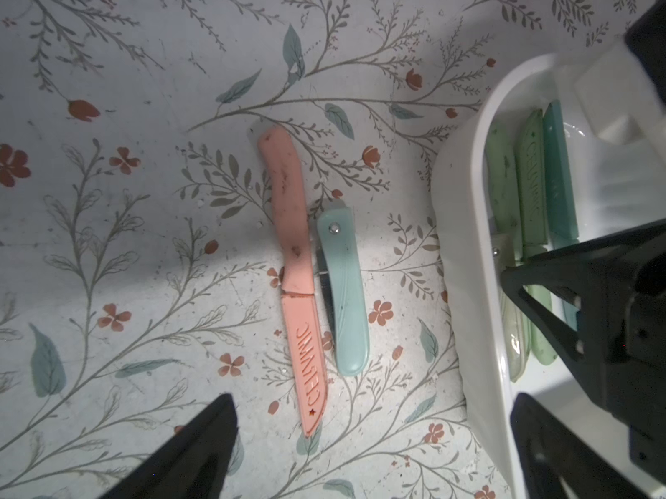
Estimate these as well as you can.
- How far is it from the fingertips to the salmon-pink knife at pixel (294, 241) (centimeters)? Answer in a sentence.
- From the fingertips, the distance to the salmon-pink knife at pixel (294, 241) comes to 9.2 cm.
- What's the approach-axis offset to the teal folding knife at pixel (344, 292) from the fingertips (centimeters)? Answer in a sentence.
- The approach-axis offset between the TCP and the teal folding knife at pixel (344, 292) is 7.5 cm.
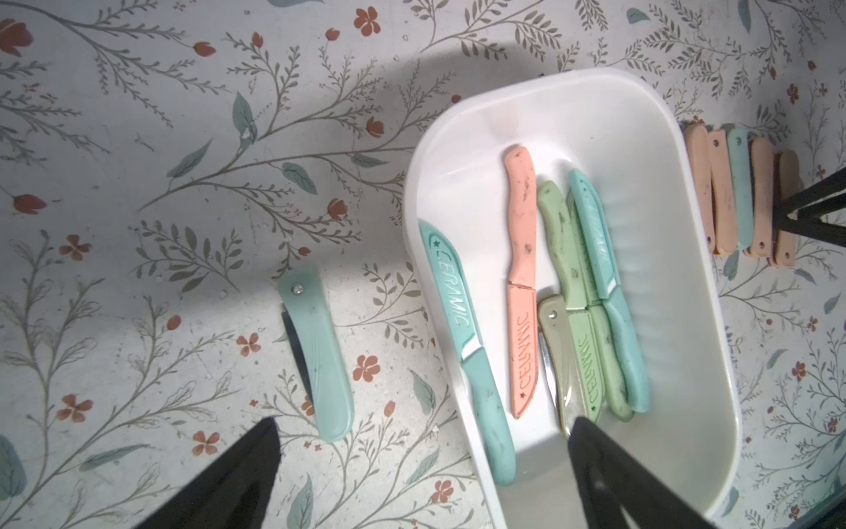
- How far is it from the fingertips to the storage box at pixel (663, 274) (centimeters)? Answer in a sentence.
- From the fingertips, the distance to the storage box at pixel (663, 274) comes to 18.7 cm.
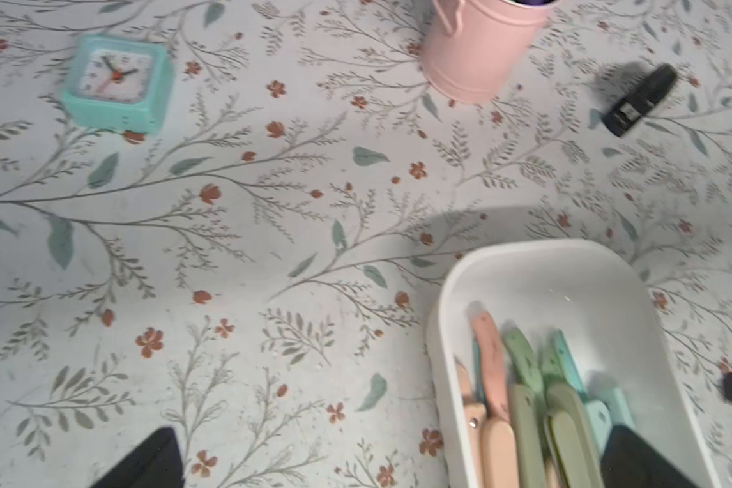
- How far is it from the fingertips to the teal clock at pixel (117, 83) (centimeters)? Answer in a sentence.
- From the fingertips, the distance to the teal clock at pixel (117, 83) comes to 33.0 cm.
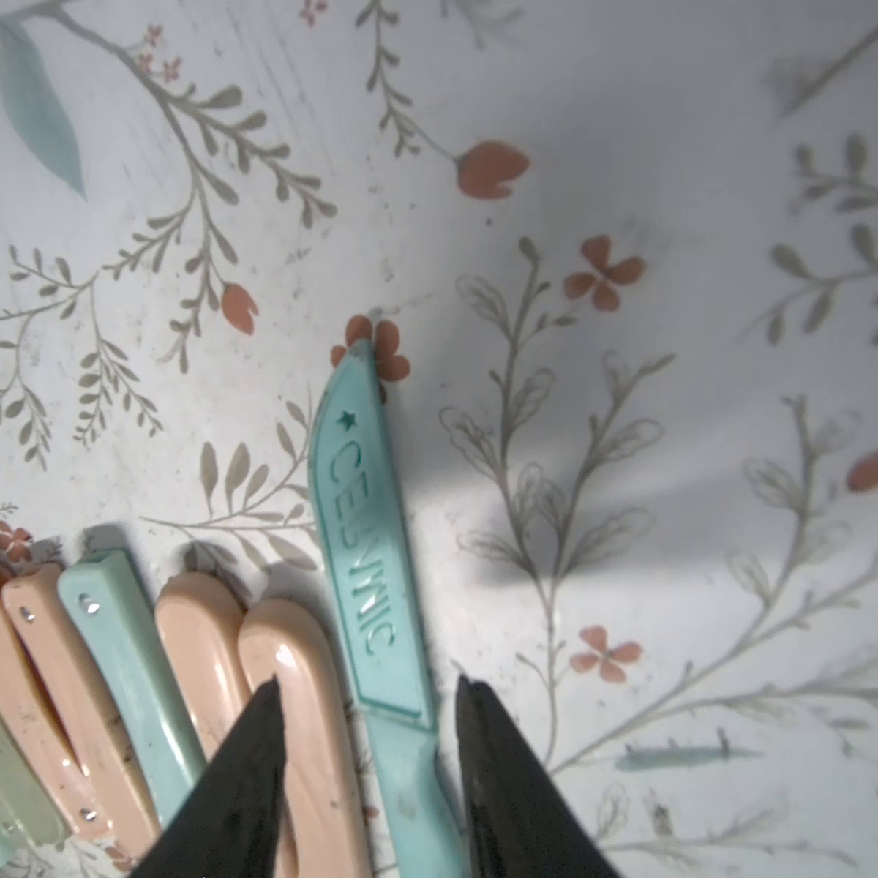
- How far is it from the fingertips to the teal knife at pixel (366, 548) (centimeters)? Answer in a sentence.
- From the fingertips, the distance to the teal knife at pixel (366, 548) comes to 3.1 cm.
